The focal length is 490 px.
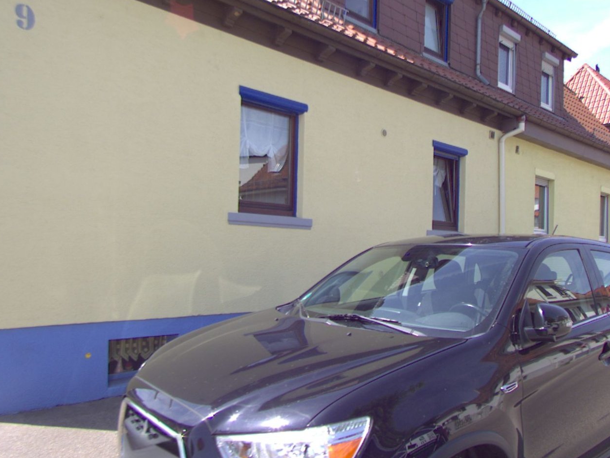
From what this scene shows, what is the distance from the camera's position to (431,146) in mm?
7540

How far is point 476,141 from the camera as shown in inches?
330

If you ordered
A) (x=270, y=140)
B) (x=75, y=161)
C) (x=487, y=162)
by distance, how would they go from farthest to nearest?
1. (x=487, y=162)
2. (x=270, y=140)
3. (x=75, y=161)

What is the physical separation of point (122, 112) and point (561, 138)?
8741 mm

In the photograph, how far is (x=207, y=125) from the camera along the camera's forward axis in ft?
16.9

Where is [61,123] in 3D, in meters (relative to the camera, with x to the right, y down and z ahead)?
(-2.10, -0.88, 4.28)

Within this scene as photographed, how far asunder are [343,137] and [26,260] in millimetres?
3899

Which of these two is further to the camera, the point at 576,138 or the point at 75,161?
the point at 576,138

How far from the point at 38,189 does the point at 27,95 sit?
2.47 feet

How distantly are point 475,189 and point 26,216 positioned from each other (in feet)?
22.2

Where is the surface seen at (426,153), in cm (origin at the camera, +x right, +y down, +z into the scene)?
(188, -111, 746)

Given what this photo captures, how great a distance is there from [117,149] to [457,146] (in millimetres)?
5468

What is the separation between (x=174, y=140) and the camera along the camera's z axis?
4917 millimetres

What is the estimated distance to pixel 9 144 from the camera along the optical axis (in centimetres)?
404

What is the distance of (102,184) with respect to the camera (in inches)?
177

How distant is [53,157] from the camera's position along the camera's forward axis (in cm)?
424

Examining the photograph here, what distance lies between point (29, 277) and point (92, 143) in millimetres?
1244

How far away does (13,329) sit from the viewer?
4.01 m

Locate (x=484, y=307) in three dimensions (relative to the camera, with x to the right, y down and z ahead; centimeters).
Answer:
(164, 69, 438)

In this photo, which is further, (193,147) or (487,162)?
(487,162)

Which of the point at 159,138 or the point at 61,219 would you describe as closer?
the point at 61,219

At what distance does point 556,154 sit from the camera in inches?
404

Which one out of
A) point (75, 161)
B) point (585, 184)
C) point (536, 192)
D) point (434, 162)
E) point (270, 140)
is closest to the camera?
point (75, 161)
